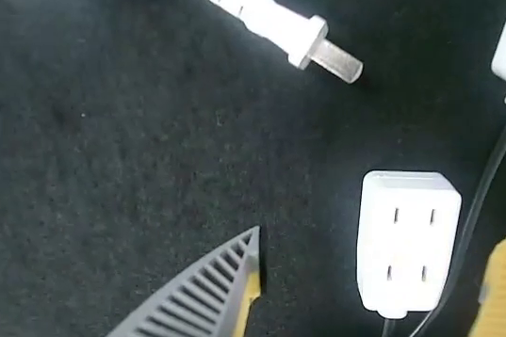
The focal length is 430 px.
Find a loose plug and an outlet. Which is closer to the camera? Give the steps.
Loose plug: pixel (279, 28), depth ≈ 12.1 cm
Outlet: pixel (407, 239), depth ≈ 14.3 cm
Depths: 12.1 < 14.3
Closer: loose plug
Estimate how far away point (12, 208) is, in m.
0.160
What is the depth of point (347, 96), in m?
0.145
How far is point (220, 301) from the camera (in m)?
0.098
